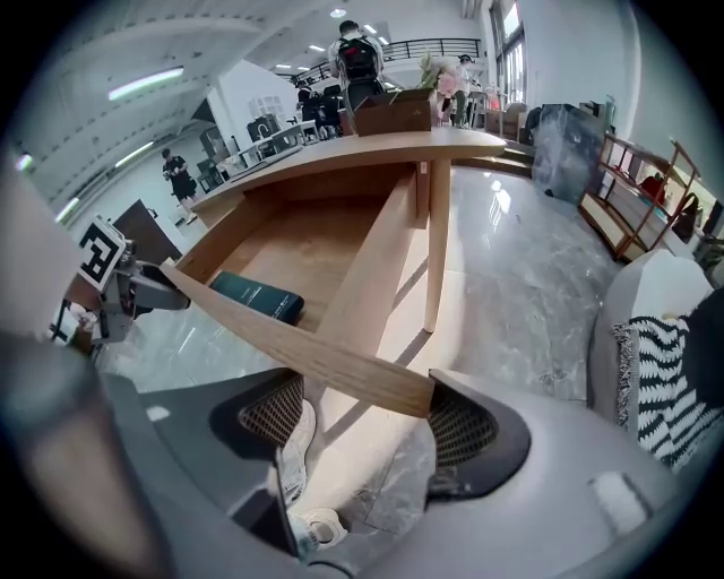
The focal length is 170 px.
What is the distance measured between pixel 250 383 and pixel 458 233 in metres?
0.879

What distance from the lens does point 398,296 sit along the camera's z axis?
0.566 metres

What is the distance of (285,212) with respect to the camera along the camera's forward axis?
1.106 ft

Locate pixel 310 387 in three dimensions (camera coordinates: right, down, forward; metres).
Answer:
(-0.151, 0.277, 0.417)

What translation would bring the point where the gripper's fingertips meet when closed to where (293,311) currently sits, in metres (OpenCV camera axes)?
(-0.060, -0.030, 0.046)

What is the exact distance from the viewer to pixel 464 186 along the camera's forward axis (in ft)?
3.580

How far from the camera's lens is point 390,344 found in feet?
1.525

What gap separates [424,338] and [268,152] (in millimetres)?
4066

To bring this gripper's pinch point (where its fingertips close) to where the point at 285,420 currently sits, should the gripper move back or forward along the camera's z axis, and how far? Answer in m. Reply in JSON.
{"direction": "back", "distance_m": 0.028}

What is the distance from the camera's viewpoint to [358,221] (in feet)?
0.776

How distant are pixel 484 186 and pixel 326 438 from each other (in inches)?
68.28

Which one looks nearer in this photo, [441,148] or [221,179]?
[441,148]

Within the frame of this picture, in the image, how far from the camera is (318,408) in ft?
1.244

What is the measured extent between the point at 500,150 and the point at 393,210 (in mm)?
191

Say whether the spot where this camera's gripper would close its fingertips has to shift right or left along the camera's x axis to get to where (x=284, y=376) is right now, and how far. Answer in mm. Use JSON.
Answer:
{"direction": "left", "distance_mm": 37}

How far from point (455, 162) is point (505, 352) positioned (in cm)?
196.4

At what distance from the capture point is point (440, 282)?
0.347 m

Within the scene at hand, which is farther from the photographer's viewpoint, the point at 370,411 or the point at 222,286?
the point at 370,411

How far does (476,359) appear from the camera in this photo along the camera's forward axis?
1.270 feet

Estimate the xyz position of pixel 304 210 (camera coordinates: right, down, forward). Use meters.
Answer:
(-0.122, -0.154, 0.316)

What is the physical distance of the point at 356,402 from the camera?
0.382m

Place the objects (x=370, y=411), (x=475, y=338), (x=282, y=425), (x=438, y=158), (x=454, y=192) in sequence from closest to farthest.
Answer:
(x=282, y=425)
(x=438, y=158)
(x=370, y=411)
(x=475, y=338)
(x=454, y=192)

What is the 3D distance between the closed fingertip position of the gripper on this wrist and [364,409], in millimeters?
361

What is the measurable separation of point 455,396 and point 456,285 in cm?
55.4

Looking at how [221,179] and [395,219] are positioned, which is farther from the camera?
[221,179]

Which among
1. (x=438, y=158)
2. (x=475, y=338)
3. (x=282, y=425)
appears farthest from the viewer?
(x=475, y=338)

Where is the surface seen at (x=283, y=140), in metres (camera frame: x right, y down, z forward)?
(-1.441, -2.576, 2.272)
